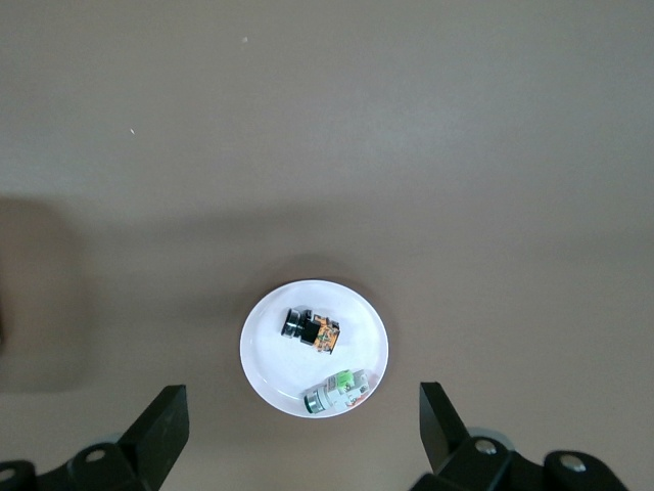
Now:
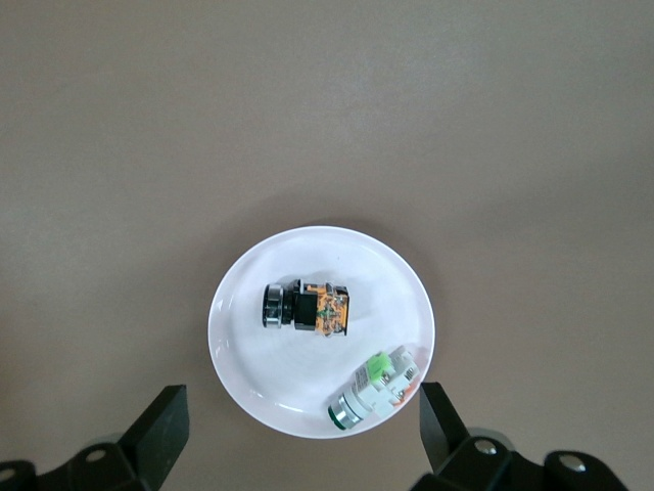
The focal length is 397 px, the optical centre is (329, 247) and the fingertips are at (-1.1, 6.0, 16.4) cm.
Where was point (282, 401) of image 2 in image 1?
[276, 385]
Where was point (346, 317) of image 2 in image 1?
[334, 343]
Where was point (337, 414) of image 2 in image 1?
[310, 402]
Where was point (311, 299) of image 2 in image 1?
[316, 327]
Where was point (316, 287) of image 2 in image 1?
[320, 318]
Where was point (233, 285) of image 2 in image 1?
[267, 303]
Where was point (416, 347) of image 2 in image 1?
[371, 373]
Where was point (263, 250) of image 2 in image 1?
[292, 286]
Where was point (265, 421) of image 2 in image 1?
[262, 396]
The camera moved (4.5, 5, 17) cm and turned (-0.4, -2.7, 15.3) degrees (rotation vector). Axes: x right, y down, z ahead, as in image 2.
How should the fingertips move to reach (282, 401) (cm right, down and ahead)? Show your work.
In image 1: (276, 385)
Lens distortion: small
Corrected for the turn = (276, 385) rotated by (0.4, 2.7, -15.3) degrees = (332, 388)
Parallax in x = 332 − 282 = 50 px
Pixels from centre = 332 − 329 = 3 px
Depth = (focal length × move right − pixels from centre × move ahead) ÷ parallax = (397 × 4.5 − 3 × 17) ÷ 50 = (1786.5 − 51) ÷ 50 = 1735.5 ÷ 50 = 34.7 cm
Right of the camera = (x − centre x) × depth ÷ focal length = (282 − 329) × 34.7 ÷ 397 = -4.1 cm
Down from the camera = (y − centre y) × depth ÷ focal length = (401 − 247) × 34.7 ÷ 397 = 13.5 cm
Offset = (right, down, depth) − fingertips = (-4.1, 13.5, 34.7) − (-1.1, 6.0, 16.4) = (-3.0, 7.5, 18.3) cm
Between the fingers? no
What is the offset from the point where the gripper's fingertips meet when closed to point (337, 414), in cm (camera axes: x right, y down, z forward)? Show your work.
In image 1: (310, 402)
Lens distortion: small
Corrected for the turn = (310, 402) rotated by (0.4, 2.7, -15.3) degrees = (370, 396)
Parallax in x = 370 − 337 = 33 px
Pixels from centre = 370 − 329 = 41 px
Depth = (focal length × move right − pixels from centre × move ahead) ÷ parallax = (397 × 4.5 − 41 × 17) ÷ 33 = (1786.5 − 697) ÷ 33 = 1089.5 ÷ 33 = 33.0 cm
Right of the camera = (x − centre x) × depth ÷ focal length = (337 − 329) × 33.0 ÷ 397 = 0.7 cm
Down from the camera = (y − centre y) × depth ÷ focal length = (414 − 247) × 33.0 ÷ 397 = 13.9 cm
Offset = (right, down, depth) − fingertips = (0.7, 13.9, 33.0) − (-1.1, 6.0, 16.4) = (1.8, 7.9, 16.6) cm
Between the fingers? no
